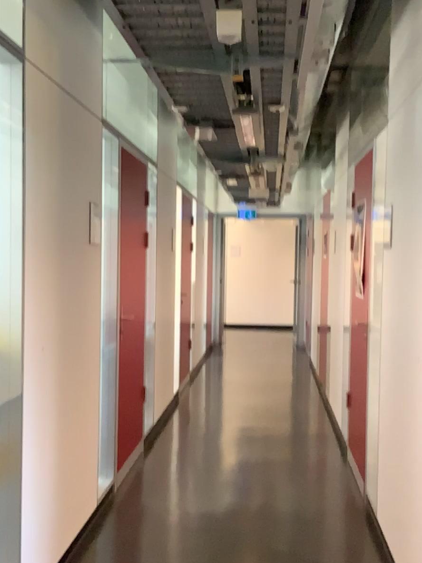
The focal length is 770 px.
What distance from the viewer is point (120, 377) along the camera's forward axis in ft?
15.3

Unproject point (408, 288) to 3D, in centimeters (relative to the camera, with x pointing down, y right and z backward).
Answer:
(3, 90, -347)

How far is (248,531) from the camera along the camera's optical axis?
4.16m

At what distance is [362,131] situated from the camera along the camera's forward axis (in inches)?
179

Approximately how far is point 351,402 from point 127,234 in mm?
1746

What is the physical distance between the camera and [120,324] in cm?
465

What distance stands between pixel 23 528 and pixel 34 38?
5.76ft

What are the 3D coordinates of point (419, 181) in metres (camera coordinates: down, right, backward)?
(-0.41, 0.86, -3.17)

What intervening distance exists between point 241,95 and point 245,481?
2.39 metres

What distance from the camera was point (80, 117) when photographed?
3.70 meters

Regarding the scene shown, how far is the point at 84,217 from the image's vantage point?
3895mm

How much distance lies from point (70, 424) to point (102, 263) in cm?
102

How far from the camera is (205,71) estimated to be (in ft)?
13.3

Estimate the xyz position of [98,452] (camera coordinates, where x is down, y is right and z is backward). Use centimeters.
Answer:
(96, -63, -430)

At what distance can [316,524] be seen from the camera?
4.31m

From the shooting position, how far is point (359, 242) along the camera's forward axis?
15.4ft
